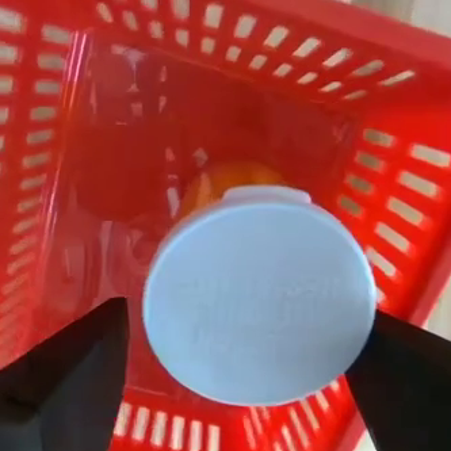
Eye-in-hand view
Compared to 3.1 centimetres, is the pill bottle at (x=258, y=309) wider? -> Yep.
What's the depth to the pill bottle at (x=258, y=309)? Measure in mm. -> 80
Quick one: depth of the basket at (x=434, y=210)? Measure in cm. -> 9.9
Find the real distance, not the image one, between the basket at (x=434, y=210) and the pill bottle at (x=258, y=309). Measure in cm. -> 5.1
